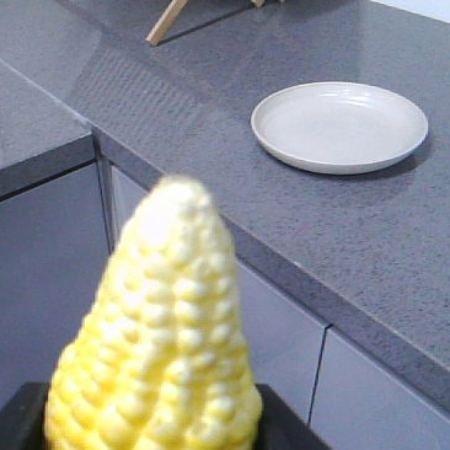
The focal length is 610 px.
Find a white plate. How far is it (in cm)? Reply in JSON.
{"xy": [330, 128], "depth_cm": 78.0}
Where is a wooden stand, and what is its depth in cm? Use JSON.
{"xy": [166, 19], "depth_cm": 102.5}
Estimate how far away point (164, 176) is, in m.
0.74
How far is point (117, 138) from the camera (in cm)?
81.3
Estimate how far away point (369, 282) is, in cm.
57.0
